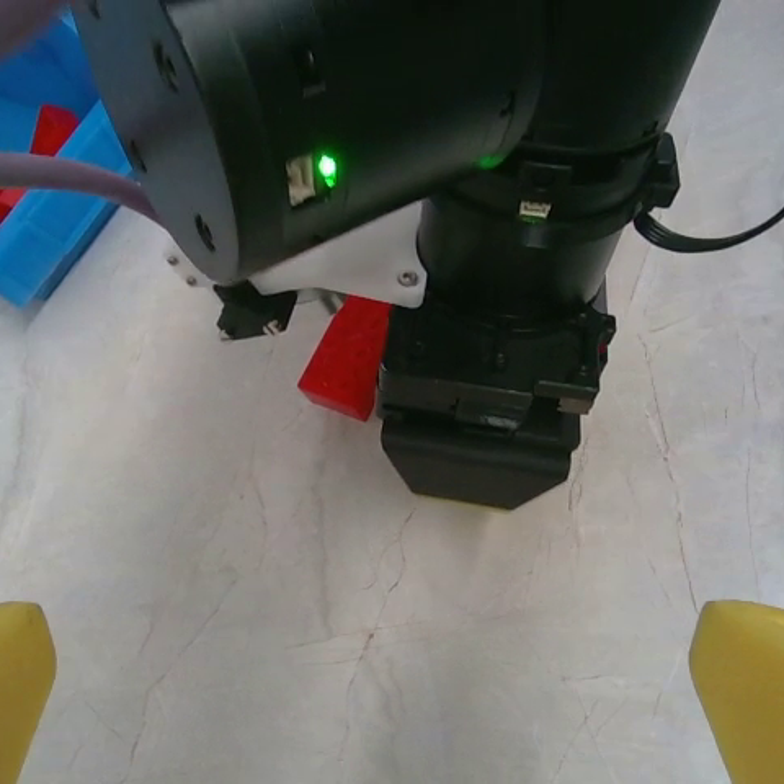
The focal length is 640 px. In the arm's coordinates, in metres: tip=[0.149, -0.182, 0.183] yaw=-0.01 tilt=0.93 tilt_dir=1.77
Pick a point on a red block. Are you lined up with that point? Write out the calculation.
Red block: pixel (340, 376)
Spot straight below the gripper: (494, 675)
Gap right in the picture ~ -0.056 m
Gap up in the picture ~ 0.124 m
Picture right, in the arm's axes = (cos(yaw), sin(yaw)) = (cos(-0.01), sin(-0.01)) = (1.000, -0.010)
Picture up, in the arm's axes = (-sin(yaw), cos(yaw)) = (0.010, 1.000)
Move = gap right * picture right + gap up * picture up = -0.056 * (1.000, -0.010) + 0.124 * (0.010, 1.000) = (-0.055, 0.125) m
Goal = tip + move = (0.149, -0.182) + (-0.055, 0.125) = (0.094, -0.057) m
Length of the move = sqrt((-0.055)**2 + 0.125**2) = 0.137 m
Lined up (within 0.02 m)? 0.137 >= 0.02, so no
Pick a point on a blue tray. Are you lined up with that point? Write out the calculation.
Blue tray: pixel (46, 232)
Spot straight below the gripper: (494, 675)
Gap right in the picture ~ -0.224 m
Gap up in the picture ~ 0.229 m
Picture right, in the arm's axes = (cos(yaw), sin(yaw)) = (cos(-0.01), sin(-0.01)) = (1.000, -0.010)
Picture up, in the arm's axes = (-sin(yaw), cos(yaw)) = (0.010, 1.000)
Move = gap right * picture right + gap up * picture up = -0.224 * (1.000, -0.010) + 0.229 * (0.010, 1.000) = (-0.222, 0.231) m
Goal = tip + move = (0.149, -0.182) + (-0.222, 0.231) = (-0.073, 0.049) m
Length of the move = sqrt((-0.222)**2 + 0.231**2) = 0.320 m
Lined up (within 0.02 m)? 0.320 >= 0.02, so no
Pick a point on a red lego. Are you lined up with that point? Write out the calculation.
Red lego: pixel (54, 126)
Spot straight below the gripper: (494, 675)
Gap right in the picture ~ -0.249 m
Gap up in the picture ~ 0.329 m
Picture right, in the arm's axes = (cos(yaw), sin(yaw)) = (cos(-0.01), sin(-0.01)) = (1.000, -0.010)
Picture up, in the arm's axes = (-sin(yaw), cos(yaw)) = (0.010, 1.000)
Move = gap right * picture right + gap up * picture up = -0.249 * (1.000, -0.010) + 0.329 * (0.010, 1.000) = (-0.246, 0.331) m
Goal = tip + move = (0.149, -0.182) + (-0.246, 0.331) = (-0.097, 0.149) m
Length of the move = sqrt((-0.246)**2 + 0.331**2) = 0.412 m
Lined up (within 0.02 m)? 0.412 >= 0.02, so no
